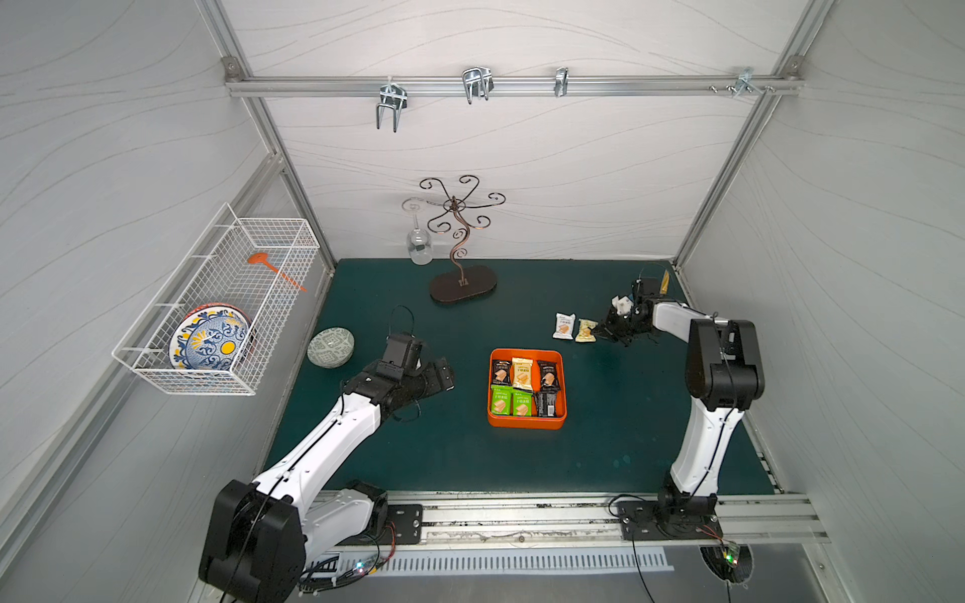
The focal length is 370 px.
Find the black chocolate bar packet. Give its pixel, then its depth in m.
(546, 396), 0.899 m
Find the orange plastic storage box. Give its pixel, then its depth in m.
(520, 422), 0.874 m
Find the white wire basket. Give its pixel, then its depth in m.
(217, 321), 0.628 m
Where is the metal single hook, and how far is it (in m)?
(560, 88), 0.795 m
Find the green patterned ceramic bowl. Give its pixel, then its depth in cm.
(328, 348), 100.1 cm
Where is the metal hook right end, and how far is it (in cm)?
(745, 85), 78.0 cm
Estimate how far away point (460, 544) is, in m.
0.734
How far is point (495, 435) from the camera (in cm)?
87.8
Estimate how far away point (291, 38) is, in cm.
78.2
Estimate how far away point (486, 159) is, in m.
0.989
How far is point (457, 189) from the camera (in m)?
0.971
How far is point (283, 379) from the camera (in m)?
1.000
